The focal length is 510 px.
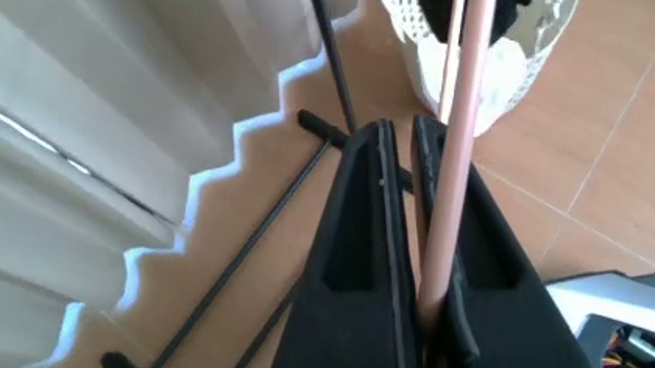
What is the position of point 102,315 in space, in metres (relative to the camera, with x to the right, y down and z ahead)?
(-0.546, 0.320, 1.298)

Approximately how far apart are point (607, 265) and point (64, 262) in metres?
1.16

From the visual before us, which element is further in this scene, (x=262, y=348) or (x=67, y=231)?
(x=262, y=348)

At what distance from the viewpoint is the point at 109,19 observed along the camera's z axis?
32.50 inches

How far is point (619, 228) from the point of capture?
1163 millimetres

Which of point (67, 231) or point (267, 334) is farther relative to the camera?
point (267, 334)

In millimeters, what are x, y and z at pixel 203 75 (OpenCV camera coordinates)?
(-280, -249, 1176)

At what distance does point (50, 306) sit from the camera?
1100 millimetres

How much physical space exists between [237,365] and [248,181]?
1.504 ft

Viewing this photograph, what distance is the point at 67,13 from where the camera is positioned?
30.33 inches

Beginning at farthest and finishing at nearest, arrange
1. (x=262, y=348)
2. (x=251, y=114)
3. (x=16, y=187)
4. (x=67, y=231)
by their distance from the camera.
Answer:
(x=251, y=114)
(x=262, y=348)
(x=67, y=231)
(x=16, y=187)

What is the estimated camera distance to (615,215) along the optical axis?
1.18 meters

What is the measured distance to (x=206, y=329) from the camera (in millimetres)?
1254

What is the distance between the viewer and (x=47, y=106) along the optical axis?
2.693ft

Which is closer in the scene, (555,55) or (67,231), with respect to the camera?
(67,231)

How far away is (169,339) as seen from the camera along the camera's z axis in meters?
1.26

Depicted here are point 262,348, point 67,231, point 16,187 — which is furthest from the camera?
point 262,348

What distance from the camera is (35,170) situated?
0.84 metres

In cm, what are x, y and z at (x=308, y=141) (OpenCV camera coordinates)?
(-5.0, -11.9, 139.5)

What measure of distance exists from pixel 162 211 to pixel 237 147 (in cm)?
30.5

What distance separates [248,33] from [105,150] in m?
0.41

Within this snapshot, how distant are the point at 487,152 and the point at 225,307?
76.0cm

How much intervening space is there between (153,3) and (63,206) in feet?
1.34
